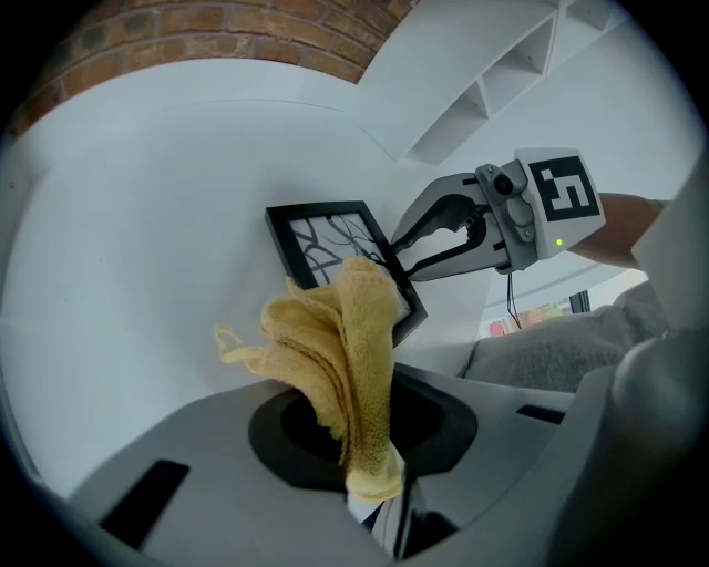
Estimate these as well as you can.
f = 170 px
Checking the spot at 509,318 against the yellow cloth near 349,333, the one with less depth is the yellow cloth near 349,333.
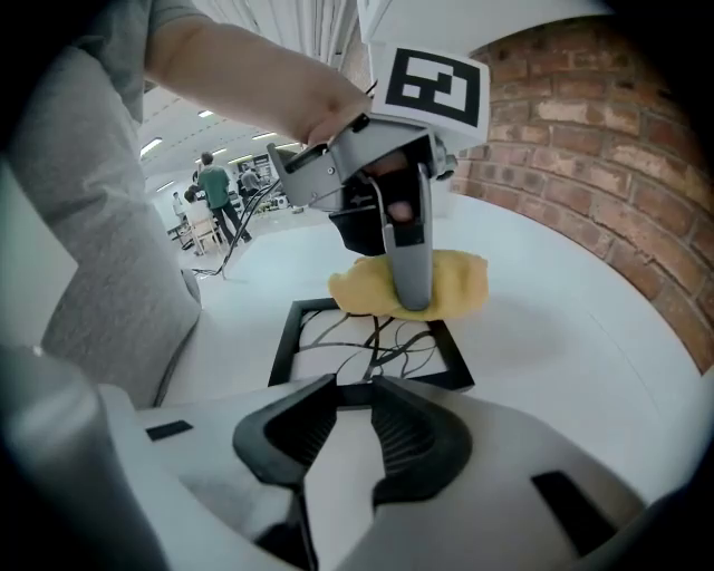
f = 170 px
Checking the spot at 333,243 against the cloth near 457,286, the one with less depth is the cloth near 457,286.
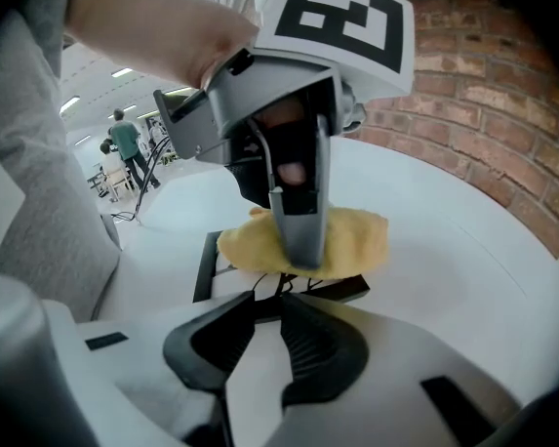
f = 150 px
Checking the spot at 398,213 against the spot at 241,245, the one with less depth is the spot at 241,245.
